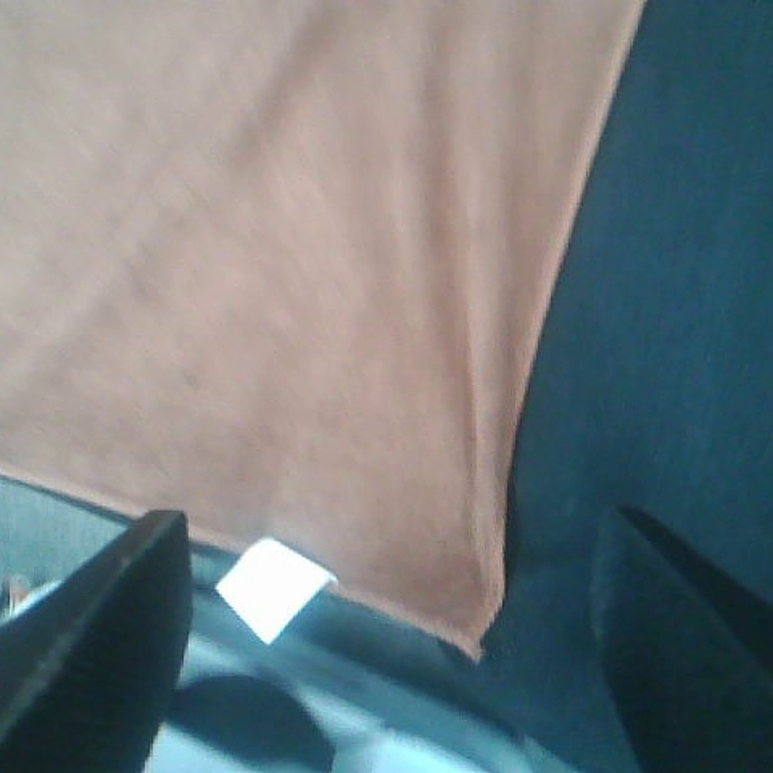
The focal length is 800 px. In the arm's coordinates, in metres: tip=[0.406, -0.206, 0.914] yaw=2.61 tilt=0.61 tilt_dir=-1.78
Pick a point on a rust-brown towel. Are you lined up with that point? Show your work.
Rust-brown towel: pixel (216, 258)
Going straight down, the gripper lands at: (479, 548)
Error right in the picture ≈ -0.103 m
Error up in the picture ≈ 0.111 m
Picture right, in the arm's axes = (cos(yaw), sin(yaw)) = (cos(2.61), sin(2.61)) = (-0.862, 0.507)
Picture up, in the arm's axes = (-sin(yaw), cos(yaw)) = (-0.507, -0.862)
Move = error right × picture right + error up × picture up = -0.103 × (-0.862, 0.507) + 0.111 × (-0.507, -0.862) = (0.033, -0.148) m
Goal = tip + move = (0.406, -0.206) + (0.033, -0.148) = (0.439, -0.354) m
Distance to move = √(0.033² + (-0.148)²) = 0.152 m
Lined up (within 0.02 m)? 0.152 ≥ 0.02, so no
